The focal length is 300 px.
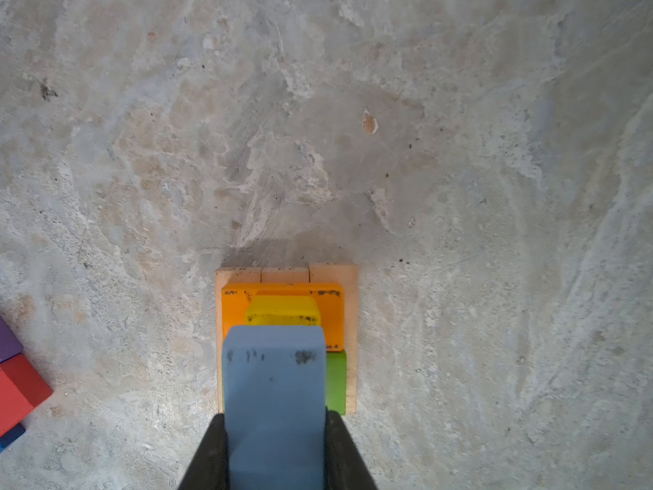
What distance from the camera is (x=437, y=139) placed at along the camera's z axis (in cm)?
17.2

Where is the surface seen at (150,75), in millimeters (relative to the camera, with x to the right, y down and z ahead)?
(-95, -85, 151)

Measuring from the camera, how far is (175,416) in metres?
0.163

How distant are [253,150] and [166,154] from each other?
4.8cm

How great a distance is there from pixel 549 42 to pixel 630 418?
0.196m

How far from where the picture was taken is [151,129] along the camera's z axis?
0.153 metres

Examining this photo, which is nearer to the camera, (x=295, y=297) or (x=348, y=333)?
(x=295, y=297)

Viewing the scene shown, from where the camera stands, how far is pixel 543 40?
176 mm

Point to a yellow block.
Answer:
(284, 311)

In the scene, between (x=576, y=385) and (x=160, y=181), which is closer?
(x=160, y=181)

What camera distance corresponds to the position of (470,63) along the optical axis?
6.77 inches

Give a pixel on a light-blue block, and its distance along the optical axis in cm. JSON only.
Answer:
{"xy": [275, 374], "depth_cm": 8.0}

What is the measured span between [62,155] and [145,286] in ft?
0.270

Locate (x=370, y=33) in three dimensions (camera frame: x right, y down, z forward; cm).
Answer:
(2.1, -10.1, 16.5)

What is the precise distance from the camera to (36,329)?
5.91 inches

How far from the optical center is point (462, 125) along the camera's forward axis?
0.569 ft

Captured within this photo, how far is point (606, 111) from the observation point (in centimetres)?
18.2

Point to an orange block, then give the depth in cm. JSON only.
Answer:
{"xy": [236, 309], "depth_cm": 13.6}

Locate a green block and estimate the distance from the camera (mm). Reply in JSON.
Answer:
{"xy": [336, 382], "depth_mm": 142}

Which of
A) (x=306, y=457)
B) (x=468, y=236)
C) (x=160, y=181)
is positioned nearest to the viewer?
(x=306, y=457)

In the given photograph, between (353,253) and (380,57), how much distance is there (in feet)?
0.315
